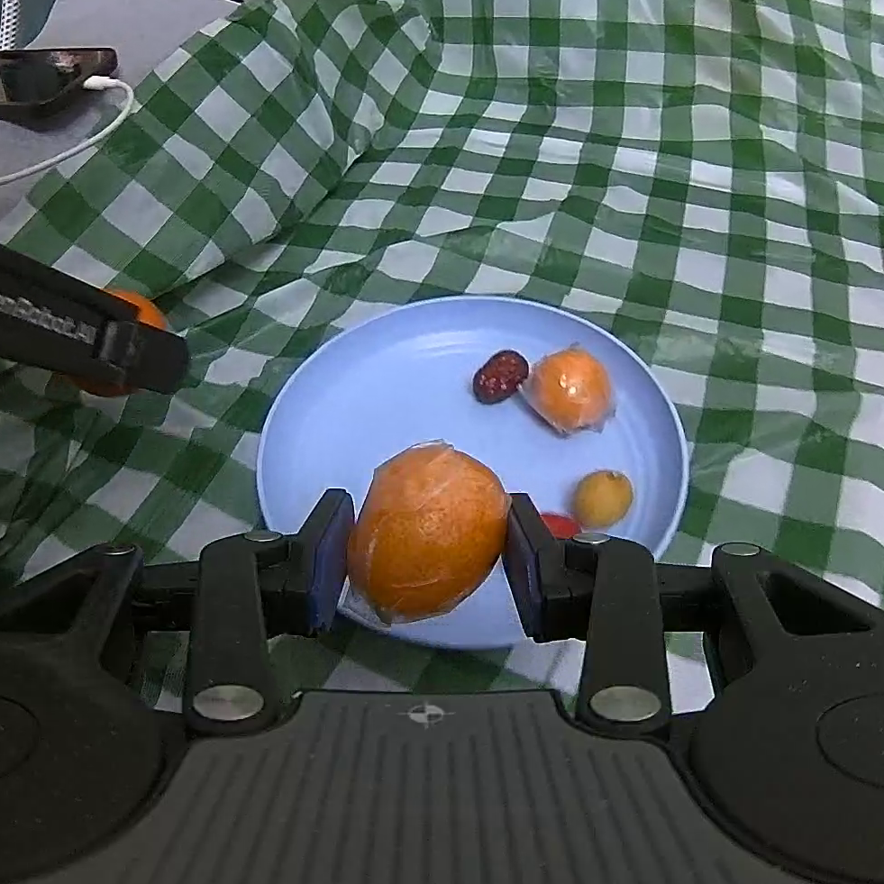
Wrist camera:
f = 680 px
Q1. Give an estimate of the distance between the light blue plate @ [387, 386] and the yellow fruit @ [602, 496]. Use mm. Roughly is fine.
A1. 130

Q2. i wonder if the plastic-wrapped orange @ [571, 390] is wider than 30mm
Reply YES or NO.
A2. YES.

